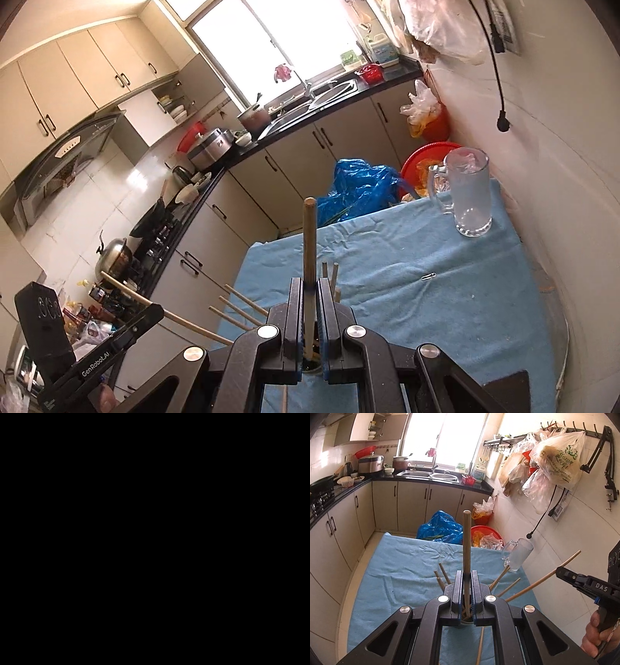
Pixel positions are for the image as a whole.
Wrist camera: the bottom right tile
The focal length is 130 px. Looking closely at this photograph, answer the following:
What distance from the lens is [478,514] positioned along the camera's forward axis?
48.86 inches

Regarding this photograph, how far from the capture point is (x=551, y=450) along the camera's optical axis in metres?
0.330

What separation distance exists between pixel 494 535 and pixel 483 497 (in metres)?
0.600

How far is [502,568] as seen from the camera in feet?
1.841

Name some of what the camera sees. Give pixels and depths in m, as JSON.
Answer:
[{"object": "hanging plastic bag", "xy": [559, 459], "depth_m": 0.321}]

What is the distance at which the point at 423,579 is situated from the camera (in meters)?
0.410

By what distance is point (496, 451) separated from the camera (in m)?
1.241

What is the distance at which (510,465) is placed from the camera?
0.895 m

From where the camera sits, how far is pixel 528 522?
0.762 metres

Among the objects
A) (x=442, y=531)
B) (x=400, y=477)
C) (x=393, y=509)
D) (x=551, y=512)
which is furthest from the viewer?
(x=393, y=509)

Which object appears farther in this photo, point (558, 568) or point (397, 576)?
point (397, 576)

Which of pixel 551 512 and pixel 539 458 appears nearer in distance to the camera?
pixel 539 458

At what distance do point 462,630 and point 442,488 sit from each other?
1293mm

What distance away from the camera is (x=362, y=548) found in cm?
108.8

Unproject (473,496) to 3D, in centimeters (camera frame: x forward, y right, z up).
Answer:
(137.1, 9.4, 49.1)

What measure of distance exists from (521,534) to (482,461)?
4.118 ft

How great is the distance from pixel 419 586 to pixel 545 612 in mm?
648

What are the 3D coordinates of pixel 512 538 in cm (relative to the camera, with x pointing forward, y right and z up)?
(92.4, 36.9, 0.9)
